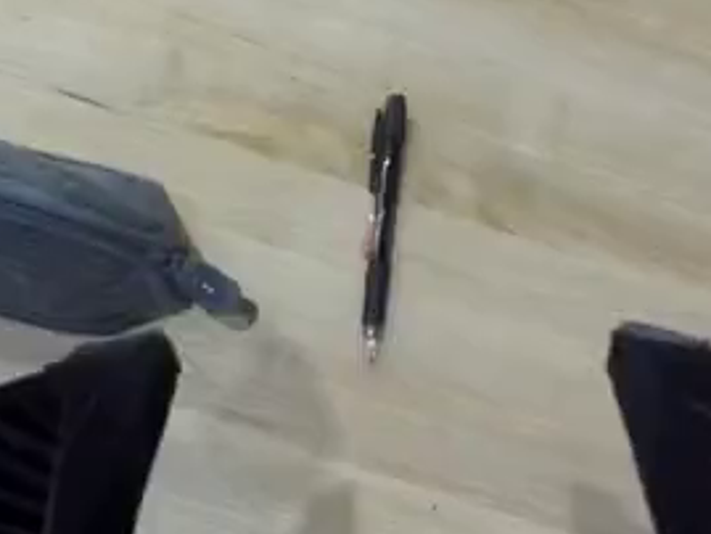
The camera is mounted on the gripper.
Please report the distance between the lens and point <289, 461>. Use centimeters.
45.5 cm.
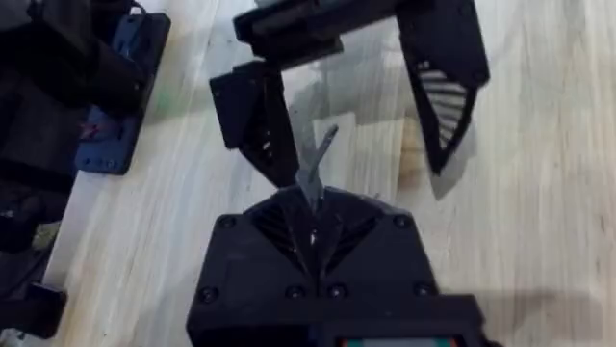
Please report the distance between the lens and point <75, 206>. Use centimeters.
39.3 cm.
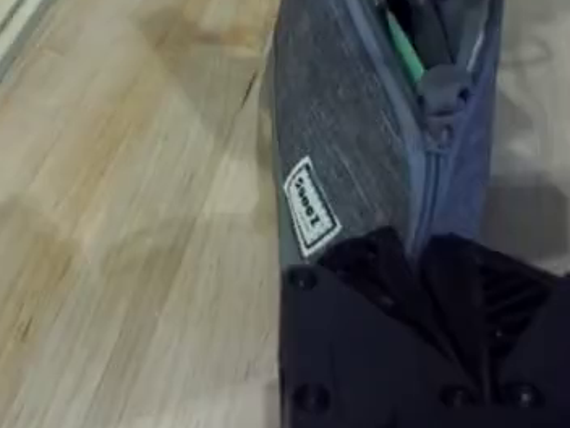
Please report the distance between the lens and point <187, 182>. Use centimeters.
30.0 cm.
